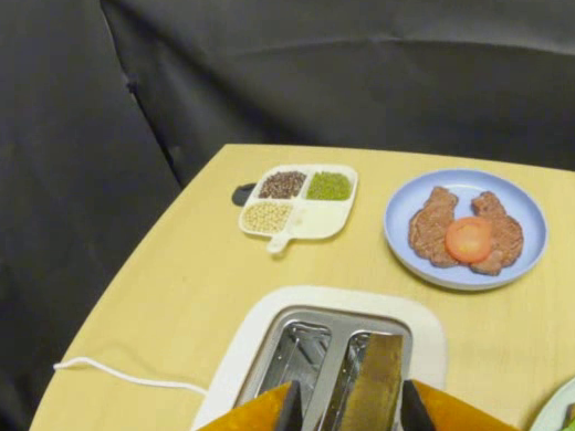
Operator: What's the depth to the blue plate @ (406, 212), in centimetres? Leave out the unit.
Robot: 44.5
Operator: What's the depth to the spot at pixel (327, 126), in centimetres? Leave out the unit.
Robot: 70.9
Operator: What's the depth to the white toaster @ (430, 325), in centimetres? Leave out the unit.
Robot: 16.7
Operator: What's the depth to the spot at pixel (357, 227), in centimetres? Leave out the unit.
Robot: 46.7
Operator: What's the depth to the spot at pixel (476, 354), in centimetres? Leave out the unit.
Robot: 28.3
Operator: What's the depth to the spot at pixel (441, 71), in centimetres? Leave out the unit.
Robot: 54.2
